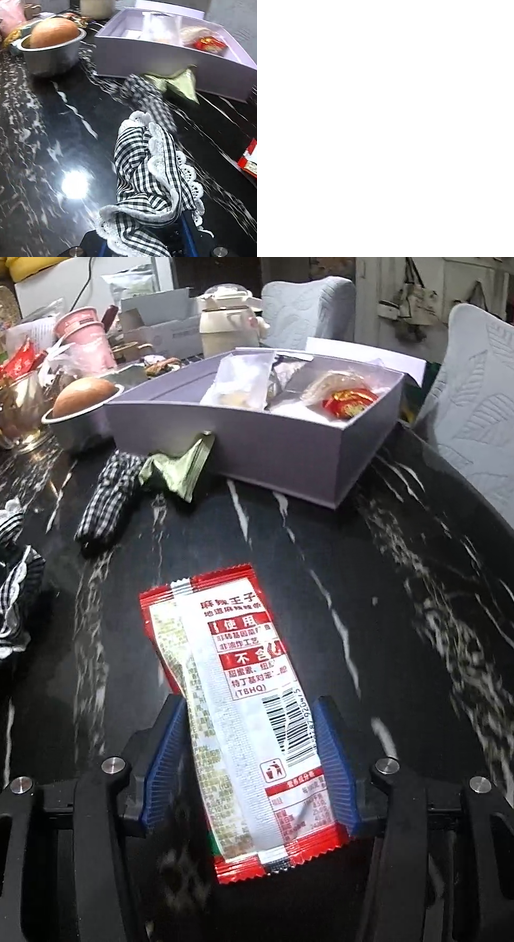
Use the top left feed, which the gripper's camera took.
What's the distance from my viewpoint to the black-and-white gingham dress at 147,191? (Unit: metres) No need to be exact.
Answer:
I'd say 0.09 metres.
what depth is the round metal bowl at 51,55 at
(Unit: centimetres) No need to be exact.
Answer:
The round metal bowl at 51,55 sits about 22 centimetres away.
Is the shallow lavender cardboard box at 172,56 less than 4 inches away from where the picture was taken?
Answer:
No
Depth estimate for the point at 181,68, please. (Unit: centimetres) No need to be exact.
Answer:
Somewhere near 23 centimetres.
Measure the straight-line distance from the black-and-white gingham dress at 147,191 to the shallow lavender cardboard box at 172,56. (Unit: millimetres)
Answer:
About 184 millimetres apart.
